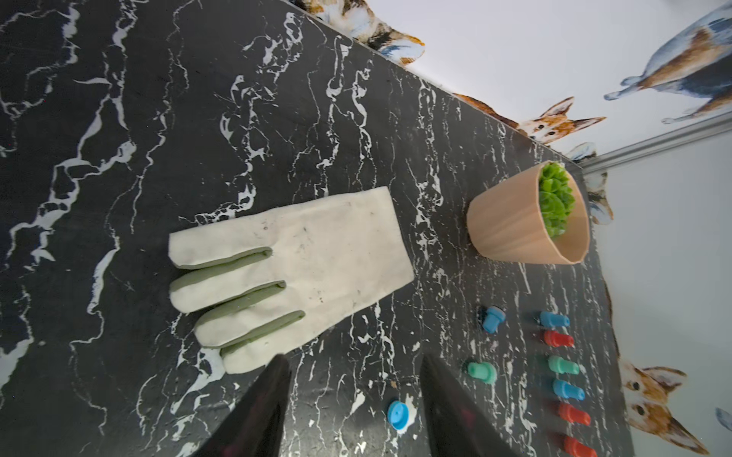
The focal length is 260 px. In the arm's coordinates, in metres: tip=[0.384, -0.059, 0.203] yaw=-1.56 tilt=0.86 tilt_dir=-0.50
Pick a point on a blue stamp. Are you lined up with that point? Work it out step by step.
Blue stamp: at (492, 318)
Going straight down, the gripper lands at: (266, 324)
Offset right in the picture ≈ 0.338 m
Offset up in the picture ≈ -0.009 m, ignoring height (the point only appears above the landing spot because of the viewpoint)
Picture right, in the arm's axes = (cos(yaw), sin(yaw)) = (cos(-1.56), sin(-1.56)) = (0.011, -1.000)
Picture up, in the arm's axes = (-sin(yaw), cos(yaw)) = (1.000, 0.011)
Move = offset right × picture right + offset up × picture up = 0.338 × (0.011, -1.000) + (-0.009) × (1.000, 0.011) = (-0.005, -0.338) m
Goal = tip + move = (0.384, -0.059) + (-0.005, -0.338) = (0.379, -0.397) m
Length of the move = √((-0.005)² + (-0.338)²) = 0.338 m
Lined up (within 0.02 m)? 0.338 ≥ 0.02, so no
